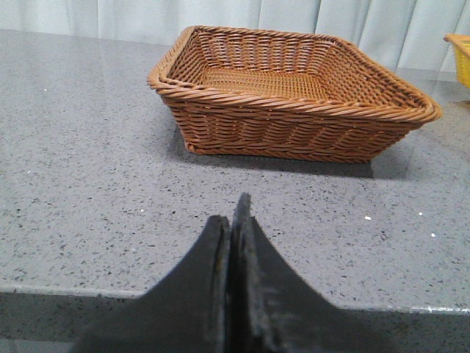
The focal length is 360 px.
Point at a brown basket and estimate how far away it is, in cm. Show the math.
Pixel: (335, 112)
Opposite edges: (151, 87), (435, 103)
Size in the image = √((435 − 151)² + (103 − 87)²) = 284 px
Real size ≈ 23.1 cm
Depth = focal length × real size ÷ size in the image = 360 × 23.1 ÷ 284 = 29.3 cm
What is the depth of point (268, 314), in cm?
6.3
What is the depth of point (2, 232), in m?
0.215
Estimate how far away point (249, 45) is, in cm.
56.2
